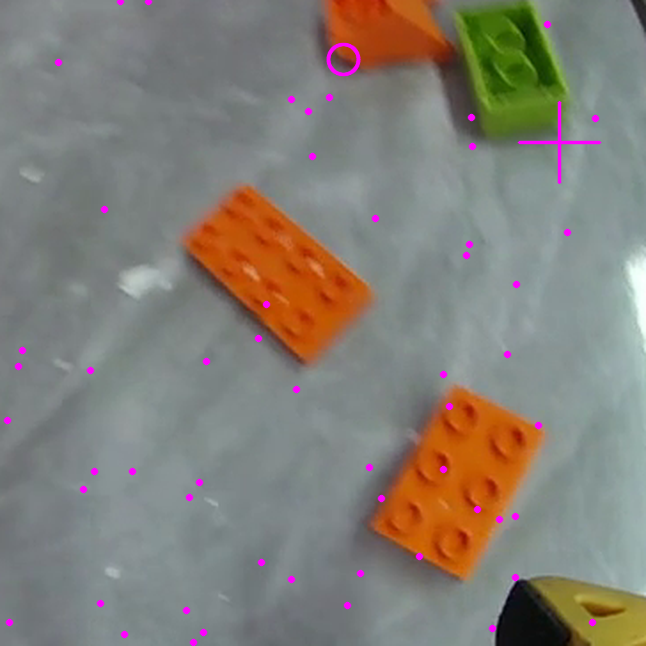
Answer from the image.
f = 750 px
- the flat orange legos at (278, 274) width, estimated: 3.2cm
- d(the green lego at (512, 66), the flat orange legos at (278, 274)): 11.2cm
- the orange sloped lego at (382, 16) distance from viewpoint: 25.9cm
